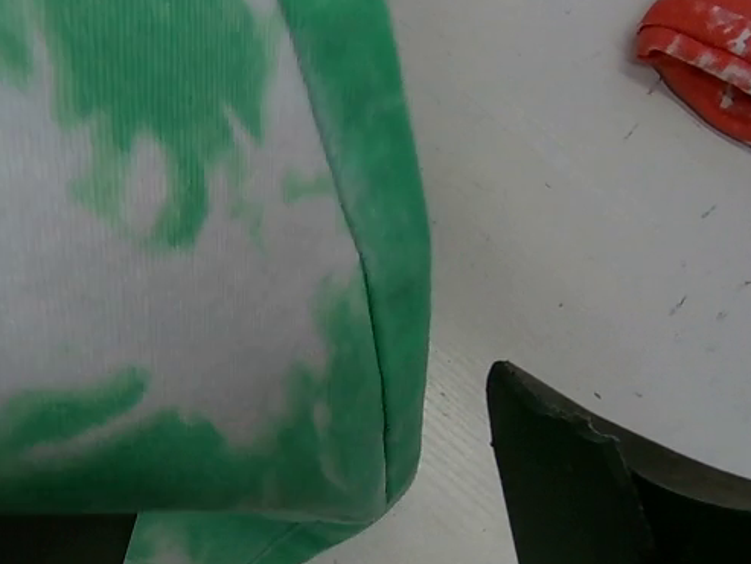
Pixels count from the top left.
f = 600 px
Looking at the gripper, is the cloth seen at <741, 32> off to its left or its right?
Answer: right
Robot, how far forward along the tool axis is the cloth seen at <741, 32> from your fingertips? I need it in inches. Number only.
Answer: 9
